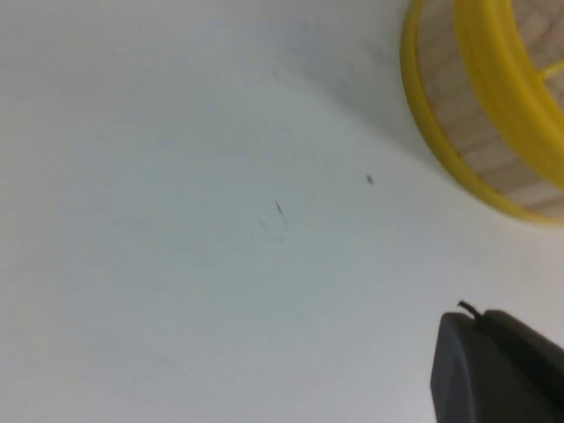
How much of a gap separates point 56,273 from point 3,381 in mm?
50

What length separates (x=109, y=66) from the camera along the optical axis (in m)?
0.280

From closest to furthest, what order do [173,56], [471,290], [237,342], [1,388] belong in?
[1,388] < [237,342] < [173,56] < [471,290]

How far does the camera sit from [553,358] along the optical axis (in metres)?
0.097

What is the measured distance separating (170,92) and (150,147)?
0.116 feet

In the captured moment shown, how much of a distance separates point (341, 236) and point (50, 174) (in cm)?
15.7

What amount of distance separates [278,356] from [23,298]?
124mm

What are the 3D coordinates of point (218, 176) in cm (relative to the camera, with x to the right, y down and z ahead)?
(-3.4, -1.9, 28.4)

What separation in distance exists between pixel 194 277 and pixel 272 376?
0.210 feet

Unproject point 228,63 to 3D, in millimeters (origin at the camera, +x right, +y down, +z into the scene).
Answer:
(-31, -86, 308)

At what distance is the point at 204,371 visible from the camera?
254 millimetres

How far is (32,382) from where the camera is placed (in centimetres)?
22.4

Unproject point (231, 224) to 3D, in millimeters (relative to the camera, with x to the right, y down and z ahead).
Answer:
(-27, 7, 279)

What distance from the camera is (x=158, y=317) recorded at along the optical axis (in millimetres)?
252

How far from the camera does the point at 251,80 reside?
1.020ft

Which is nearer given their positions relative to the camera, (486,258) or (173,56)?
(173,56)

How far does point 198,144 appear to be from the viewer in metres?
0.285

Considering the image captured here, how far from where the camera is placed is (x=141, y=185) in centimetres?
26.7

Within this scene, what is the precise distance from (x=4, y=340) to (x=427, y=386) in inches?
8.63

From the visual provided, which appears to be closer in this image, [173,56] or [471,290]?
[173,56]

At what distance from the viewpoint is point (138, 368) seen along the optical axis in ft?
0.796

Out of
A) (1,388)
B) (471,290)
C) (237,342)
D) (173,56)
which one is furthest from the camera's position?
(471,290)
